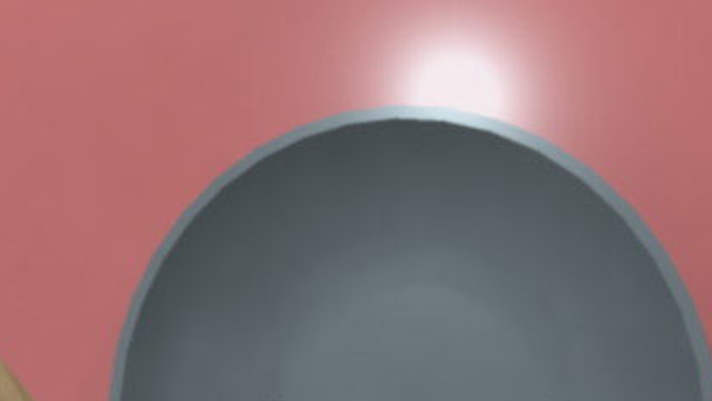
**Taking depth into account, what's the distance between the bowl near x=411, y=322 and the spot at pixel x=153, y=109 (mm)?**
100 millimeters

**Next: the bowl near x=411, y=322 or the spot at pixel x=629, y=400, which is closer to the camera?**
The spot at pixel x=629, y=400

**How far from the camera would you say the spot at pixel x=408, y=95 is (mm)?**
213 millimeters

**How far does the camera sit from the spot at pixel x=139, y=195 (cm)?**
23.4 centimeters

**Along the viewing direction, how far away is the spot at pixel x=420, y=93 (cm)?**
21.2 centimeters

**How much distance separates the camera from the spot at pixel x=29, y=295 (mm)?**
240 millimeters

